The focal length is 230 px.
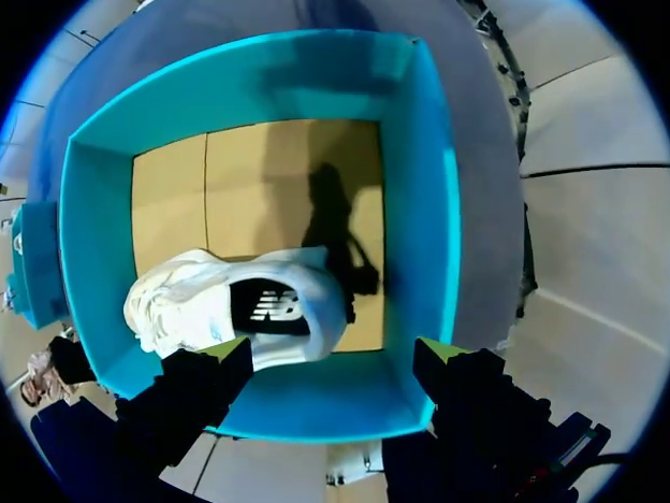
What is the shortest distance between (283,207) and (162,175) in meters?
0.187

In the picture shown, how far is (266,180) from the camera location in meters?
0.241

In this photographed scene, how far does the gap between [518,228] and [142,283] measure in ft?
1.678

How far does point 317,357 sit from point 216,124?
26.7 cm

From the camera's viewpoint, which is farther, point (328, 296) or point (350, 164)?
point (350, 164)

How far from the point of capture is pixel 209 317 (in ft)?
0.483

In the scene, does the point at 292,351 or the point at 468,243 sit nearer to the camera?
the point at 292,351

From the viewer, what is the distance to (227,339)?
15.0 cm

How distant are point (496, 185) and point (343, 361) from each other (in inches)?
12.46

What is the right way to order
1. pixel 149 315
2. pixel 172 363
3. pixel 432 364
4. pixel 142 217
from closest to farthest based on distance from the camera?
pixel 172 363 < pixel 432 364 < pixel 149 315 < pixel 142 217

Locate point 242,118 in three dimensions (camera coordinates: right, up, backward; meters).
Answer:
(-0.106, 0.152, -0.212)

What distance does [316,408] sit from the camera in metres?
0.170

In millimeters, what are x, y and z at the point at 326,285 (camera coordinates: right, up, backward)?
(-6, -27, -177)

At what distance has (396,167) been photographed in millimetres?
197

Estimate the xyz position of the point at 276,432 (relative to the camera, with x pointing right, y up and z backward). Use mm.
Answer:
(-49, -150, -140)

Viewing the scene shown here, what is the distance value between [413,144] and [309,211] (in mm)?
135

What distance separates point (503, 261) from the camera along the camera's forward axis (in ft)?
0.882

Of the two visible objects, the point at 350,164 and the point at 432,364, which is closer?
the point at 432,364

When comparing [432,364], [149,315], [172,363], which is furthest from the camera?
[149,315]

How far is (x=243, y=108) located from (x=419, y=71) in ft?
0.575

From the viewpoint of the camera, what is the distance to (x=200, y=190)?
23.8cm

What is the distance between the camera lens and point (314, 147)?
23.8 centimetres

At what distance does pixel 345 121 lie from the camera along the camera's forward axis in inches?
9.29
